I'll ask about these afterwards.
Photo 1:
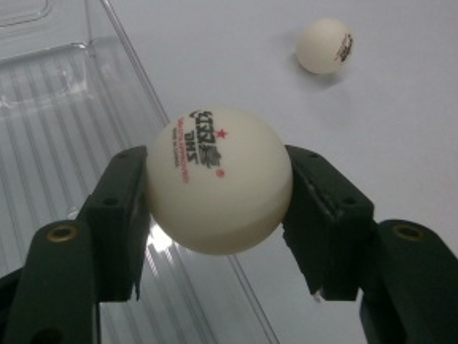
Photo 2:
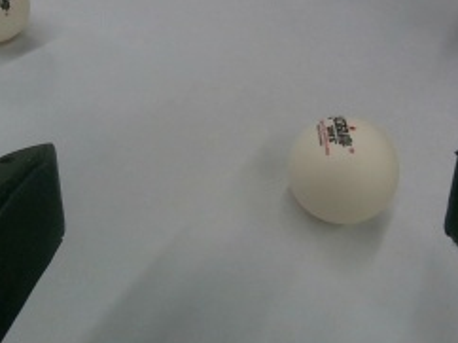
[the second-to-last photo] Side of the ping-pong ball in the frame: right.
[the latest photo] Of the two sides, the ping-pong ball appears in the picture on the right.
